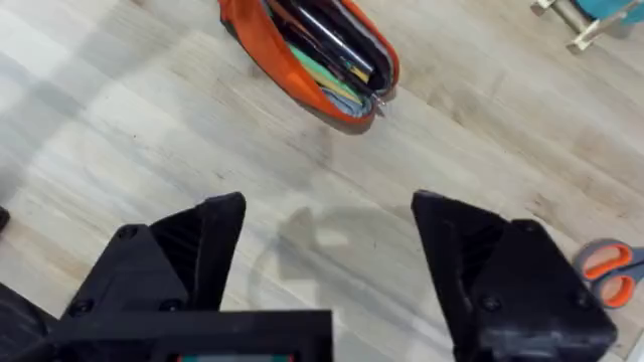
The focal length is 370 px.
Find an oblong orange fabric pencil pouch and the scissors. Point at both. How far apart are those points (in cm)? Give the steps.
Oblong orange fabric pencil pouch: pixel (318, 46), depth ≈ 41.3 cm
Scissors: pixel (620, 269), depth ≈ 43.7 cm
Difference in the image plane ≈ 44.1 cm
Depth difference = 43.7 − 41.3 = 2.4 cm
Straight-line distance = √(difference in the image plane² + depth difference²) = √(44.1² + 2.4²) = 44.2 cm
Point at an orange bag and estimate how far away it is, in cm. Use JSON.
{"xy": [247, 20], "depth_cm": 38.7}
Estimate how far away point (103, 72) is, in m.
0.444
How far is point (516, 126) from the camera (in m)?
0.454
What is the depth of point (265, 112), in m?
0.447
